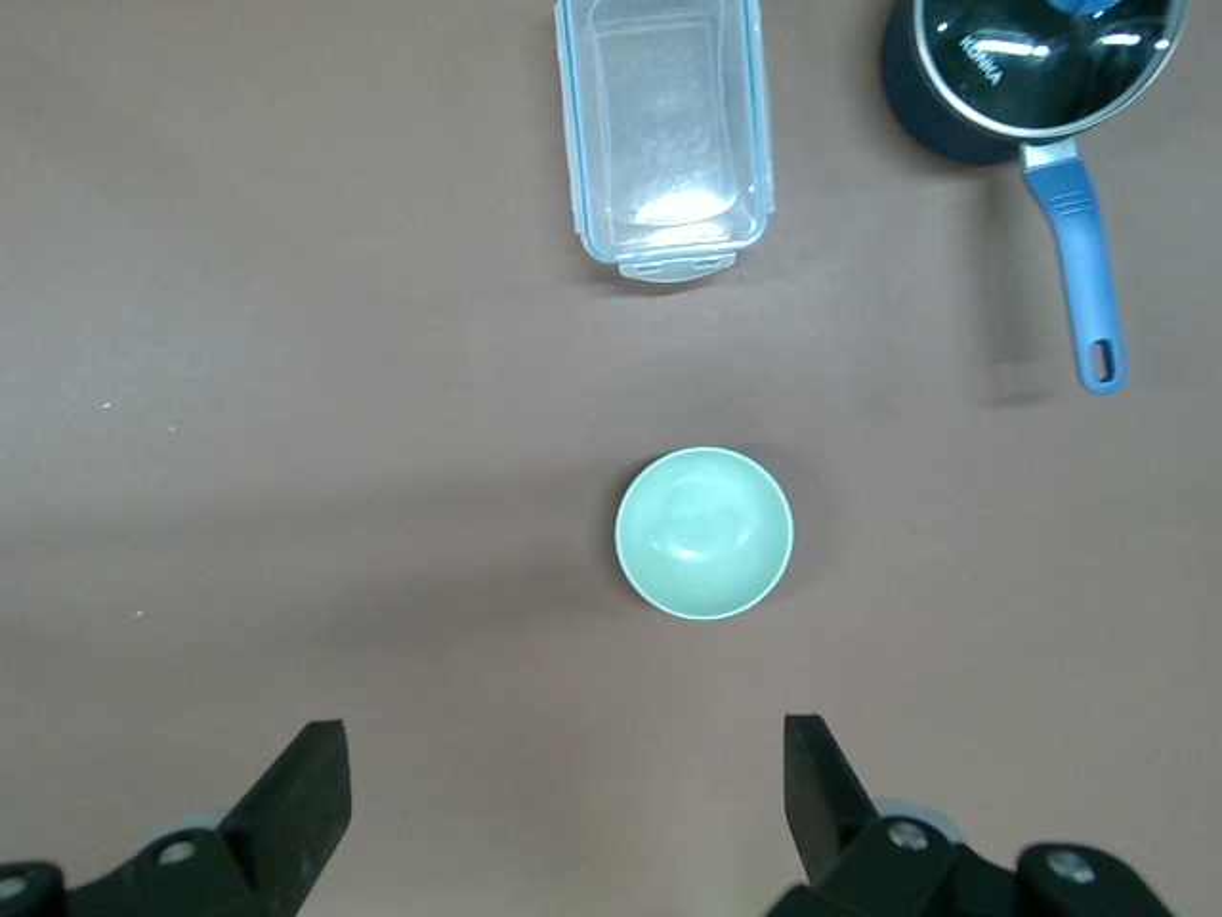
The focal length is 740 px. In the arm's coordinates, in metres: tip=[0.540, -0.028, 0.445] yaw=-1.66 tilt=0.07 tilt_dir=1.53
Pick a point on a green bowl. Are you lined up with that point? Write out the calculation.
Green bowl: at (707, 520)
Where the gripper would land: (634, 468)
Gap right in the picture: about 0.059 m
Gap up in the picture: about -0.042 m
Picture right, in the arm's axes = (cos(yaw), sin(yaw)) = (cos(-1.66), sin(-1.66)) = (-0.089, -0.996)
Picture up, in the arm's axes = (-sin(yaw), cos(yaw)) = (0.996, -0.089)
Move = gap right * picture right + gap up * picture up = 0.059 * (-0.089, -0.996) + (-0.042) * (0.996, -0.089) = (-0.047, -0.055) m
Goal = tip + move = (0.540, -0.028) + (-0.047, -0.055) = (0.493, -0.083) m
Length of the move = sqrt((-0.047)^2 + (-0.055)^2) = 0.072 m
Lined up (within 0.02 m)? 0.072 >= 0.02, so no
